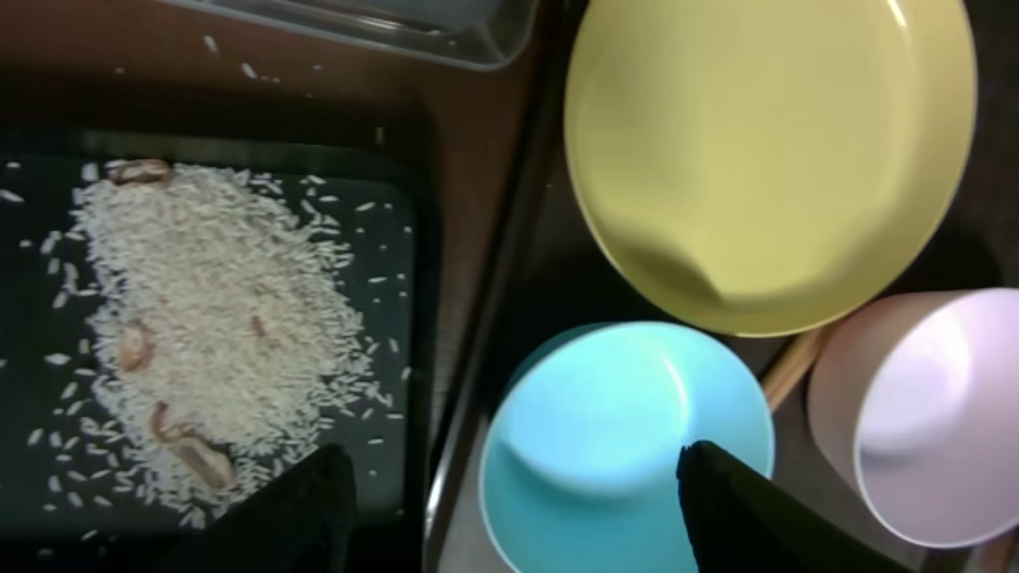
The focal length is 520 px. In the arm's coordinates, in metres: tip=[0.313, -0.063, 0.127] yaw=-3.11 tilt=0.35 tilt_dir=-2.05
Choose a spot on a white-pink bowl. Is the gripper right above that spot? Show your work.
White-pink bowl: pixel (914, 381)
Spot straight below the gripper: (456, 319)
Error right in the picture ≈ 0.239 m
Error up in the picture ≈ -0.038 m
Picture right, in the arm's axes = (cos(yaw), sin(yaw)) = (cos(-3.11), sin(-3.11)) = (-1.000, -0.032)
Picture up, in the arm's axes = (-sin(yaw), cos(yaw)) = (0.032, -1.000)
Move = error right · picture right + error up · picture up = 0.239 · (-1.000, -0.032) + (-0.038) · (0.032, -1.000) = (-0.240, 0.030) m
Goal = tip + move = (0.313, -0.063) + (-0.240, 0.030) = (0.073, -0.033) m
Distance to move = √((-0.240)² + 0.030²) = 0.242 m
Lined up (within 0.02 m)? 0.242 ≥ 0.02, so no
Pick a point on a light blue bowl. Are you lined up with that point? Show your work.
Light blue bowl: pixel (634, 389)
Spot straight below the gripper: (456, 319)
Error right in the picture ≈ 0.082 m
Error up in the picture ≈ -0.035 m
Picture right, in the arm's axes = (cos(yaw), sin(yaw)) = (cos(-3.11), sin(-3.11)) = (-1.000, -0.032)
Picture up, in the arm's axes = (-sin(yaw), cos(yaw)) = (0.032, -1.000)
Move = error right · picture right + error up · picture up = 0.082 · (-1.000, -0.032) + (-0.035) · (0.032, -1.000) = (-0.083, 0.032) m
Goal = tip + move = (0.313, -0.063) + (-0.083, 0.032) = (0.230, -0.031) m
Distance to move = √((-0.083)² + 0.032²) = 0.089 m
Lined up (within 0.02 m)? 0.089 ≥ 0.02, so no
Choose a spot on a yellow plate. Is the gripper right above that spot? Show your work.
Yellow plate: pixel (769, 116)
Spot straight below the gripper: (456, 319)
Error right in the picture ≈ 0.139 m
Error up in the picture ≈ 0.091 m
Picture right, in the arm's axes = (cos(yaw), sin(yaw)) = (cos(-3.11), sin(-3.11)) = (-1.000, -0.032)
Picture up, in the arm's axes = (-sin(yaw), cos(yaw)) = (0.032, -1.000)
Move = error right · picture right + error up · picture up = 0.139 · (-1.000, -0.032) + 0.091 · (0.032, -1.000) = (-0.136, -0.095) m
Goal = tip + move = (0.313, -0.063) + (-0.136, -0.095) = (0.177, -0.158) m
Distance to move = √((-0.136)² + (-0.095)²) = 0.166 m
Lined up (within 0.02 m)? 0.166 ≥ 0.02, so no
